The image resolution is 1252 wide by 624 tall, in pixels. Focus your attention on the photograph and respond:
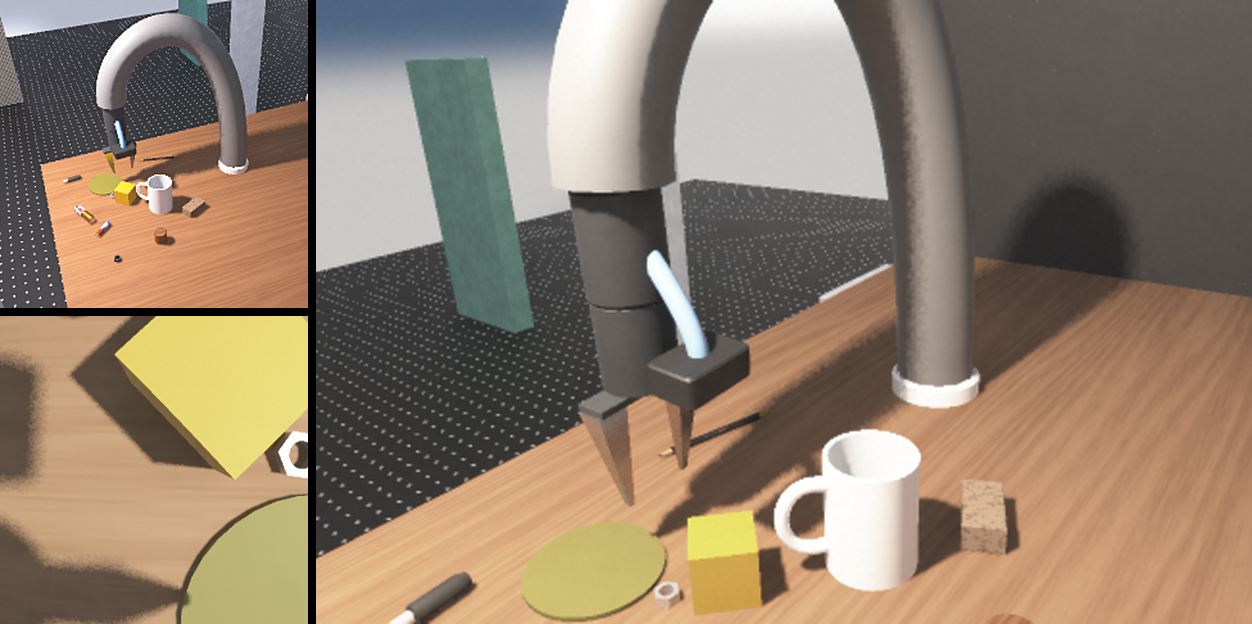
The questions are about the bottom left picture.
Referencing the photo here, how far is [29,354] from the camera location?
0.14 metres

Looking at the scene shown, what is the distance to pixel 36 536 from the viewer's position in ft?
0.47

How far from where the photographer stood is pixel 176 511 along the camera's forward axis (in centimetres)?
14.2

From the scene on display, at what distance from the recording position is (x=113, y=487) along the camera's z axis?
0.466ft

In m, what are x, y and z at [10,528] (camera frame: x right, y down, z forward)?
(-0.059, 0.024, 0.145)

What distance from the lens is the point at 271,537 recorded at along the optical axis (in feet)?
0.45

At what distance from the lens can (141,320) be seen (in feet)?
0.45

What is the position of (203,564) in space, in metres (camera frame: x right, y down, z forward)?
(0.019, 0.036, 0.138)

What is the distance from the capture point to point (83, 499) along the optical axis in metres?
0.14

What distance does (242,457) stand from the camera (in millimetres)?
95

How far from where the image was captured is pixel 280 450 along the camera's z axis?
0.13 meters
